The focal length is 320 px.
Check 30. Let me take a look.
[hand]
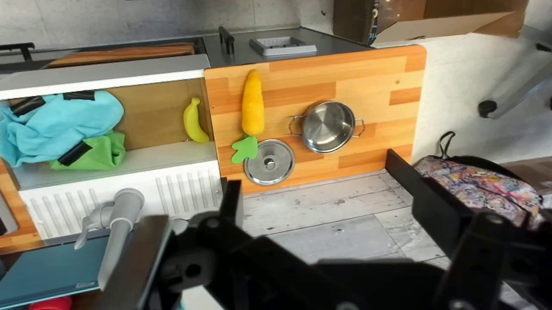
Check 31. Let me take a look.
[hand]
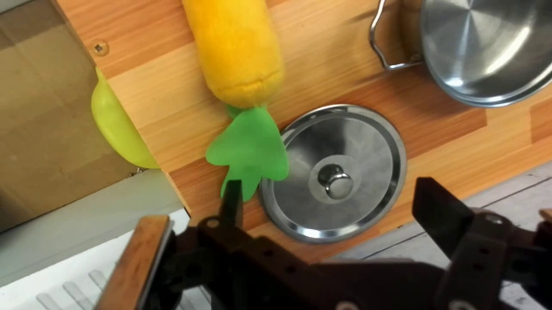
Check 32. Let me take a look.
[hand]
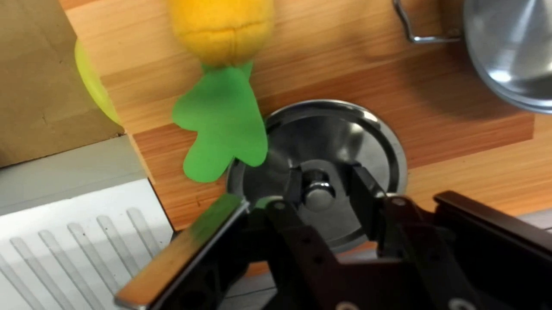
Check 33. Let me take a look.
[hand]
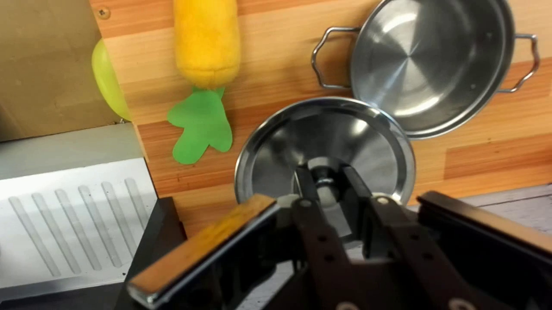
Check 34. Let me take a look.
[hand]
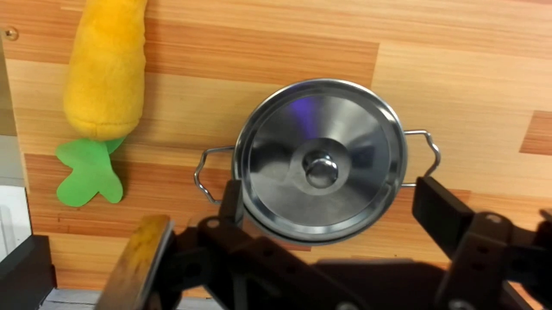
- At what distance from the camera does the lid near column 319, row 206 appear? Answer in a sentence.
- Judging by eye, the lid near column 319, row 206 is 19.5 cm from the camera.
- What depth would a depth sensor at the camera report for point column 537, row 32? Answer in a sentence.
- Seen from the camera, point column 537, row 32 lies at a depth of 20.1 cm.
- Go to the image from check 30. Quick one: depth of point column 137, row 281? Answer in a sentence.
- The z-distance from the camera to point column 137, row 281 is 8.5 cm.
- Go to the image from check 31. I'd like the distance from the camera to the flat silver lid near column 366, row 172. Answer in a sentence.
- Seen from the camera, the flat silver lid near column 366, row 172 lies at a depth of 20.6 cm.
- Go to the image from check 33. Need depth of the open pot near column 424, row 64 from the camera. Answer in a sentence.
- Looking through the camera, the open pot near column 424, row 64 is about 21.2 cm away.
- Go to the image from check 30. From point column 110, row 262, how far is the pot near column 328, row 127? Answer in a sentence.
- The 3D distance between point column 110, row 262 and the pot near column 328, row 127 comes to 40.5 cm.
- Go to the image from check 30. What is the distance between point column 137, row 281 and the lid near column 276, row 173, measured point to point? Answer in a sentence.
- The distance separating point column 137, row 281 and the lid near column 276, row 173 is roughly 51.7 cm.
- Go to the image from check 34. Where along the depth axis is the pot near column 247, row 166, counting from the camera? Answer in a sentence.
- The pot near column 247, row 166 is at a depth of 18.5 cm.
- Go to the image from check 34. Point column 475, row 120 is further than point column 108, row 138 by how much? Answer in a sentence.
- With point column 108, row 138 set to zero depth, point column 475, row 120 sits at 4.3 cm.
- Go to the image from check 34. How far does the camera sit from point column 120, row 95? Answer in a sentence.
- The range from the camera to point column 120, row 95 is 17.1 cm.
